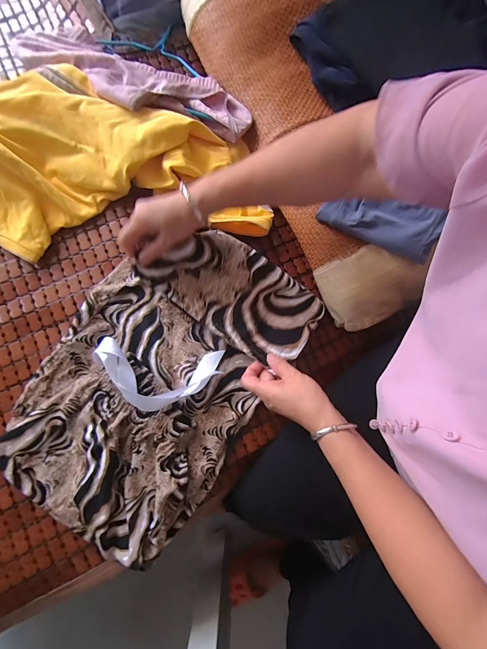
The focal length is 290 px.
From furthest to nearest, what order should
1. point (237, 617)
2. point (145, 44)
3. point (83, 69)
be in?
point (237, 617), point (145, 44), point (83, 69)

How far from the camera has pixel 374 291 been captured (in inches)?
16.71

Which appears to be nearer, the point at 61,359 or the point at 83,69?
the point at 61,359

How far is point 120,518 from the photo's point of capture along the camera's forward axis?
1.228ft

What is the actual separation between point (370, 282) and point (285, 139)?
224 mm

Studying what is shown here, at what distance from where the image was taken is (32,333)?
43.8 cm

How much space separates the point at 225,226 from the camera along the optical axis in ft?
1.512

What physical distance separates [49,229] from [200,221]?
0.823 feet

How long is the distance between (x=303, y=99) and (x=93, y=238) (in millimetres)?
398

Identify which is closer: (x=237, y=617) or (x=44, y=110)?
(x=44, y=110)

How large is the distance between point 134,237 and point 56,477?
32.1 centimetres

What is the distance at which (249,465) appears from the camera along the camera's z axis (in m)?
0.425

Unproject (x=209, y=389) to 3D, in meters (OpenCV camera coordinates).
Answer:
(-0.048, 0.094, 0.425)

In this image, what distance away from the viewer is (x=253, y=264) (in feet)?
1.493

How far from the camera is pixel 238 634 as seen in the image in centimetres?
84.5

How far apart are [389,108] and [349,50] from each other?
25.4 cm

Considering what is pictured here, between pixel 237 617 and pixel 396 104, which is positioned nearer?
pixel 396 104

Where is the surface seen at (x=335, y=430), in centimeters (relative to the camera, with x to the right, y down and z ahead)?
(10.3, 11.7, 32.3)

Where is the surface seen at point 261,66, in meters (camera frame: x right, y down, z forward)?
(0.030, -0.404, 0.458)

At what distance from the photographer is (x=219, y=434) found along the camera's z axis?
0.411 meters

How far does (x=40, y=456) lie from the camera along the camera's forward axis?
14.99 inches

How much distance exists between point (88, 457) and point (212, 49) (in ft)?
2.081

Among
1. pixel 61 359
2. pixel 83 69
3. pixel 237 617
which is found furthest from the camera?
pixel 237 617
